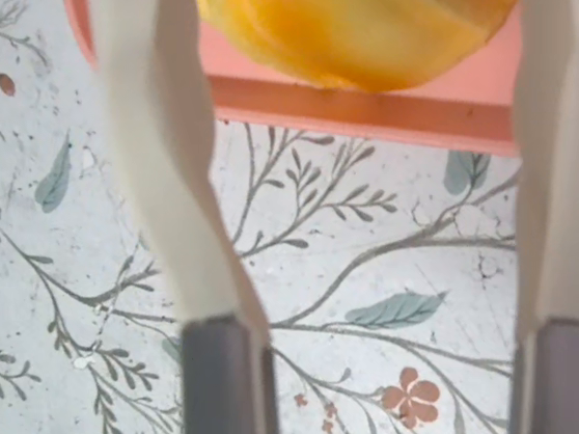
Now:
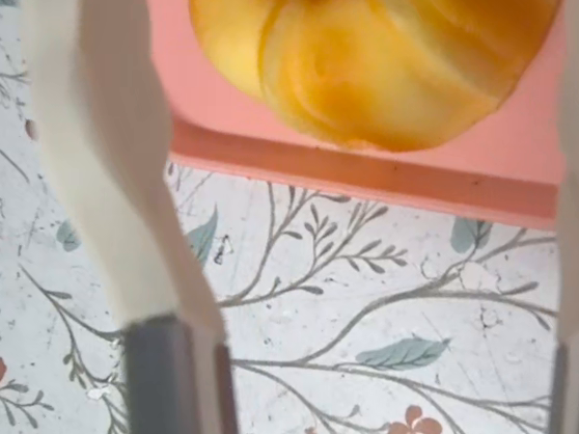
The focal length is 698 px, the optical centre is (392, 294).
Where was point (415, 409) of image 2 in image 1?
[410, 371]
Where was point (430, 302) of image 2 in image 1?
[423, 252]
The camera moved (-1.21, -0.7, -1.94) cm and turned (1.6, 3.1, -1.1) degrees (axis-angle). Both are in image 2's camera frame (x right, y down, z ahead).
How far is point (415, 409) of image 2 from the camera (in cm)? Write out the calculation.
Match in image 1: (410, 371)
Lens distortion: small, but non-square pixels can throw off triangulation
Depth by eye ≈ 19.9 cm
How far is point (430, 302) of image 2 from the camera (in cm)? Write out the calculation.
Match in image 1: (423, 252)
Lens distortion: small
With the camera's turn undone = (423, 252) rotated by (-1.6, -3.1, 1.1) degrees = (386, 272)
Parallax in x = 386 − 430 = -44 px
Pixels from centre = 386 − 392 = -6 px
Depth = (focal length × move right − pixels from centre × move ahead) ÷ parallax = (698 × (-1.21) − (-6) × (-1.94)) ÷ (-44) = (-844.58 − 11.64) ÷ (-44) = -856.22 ÷ (-44) = 19.5 cm
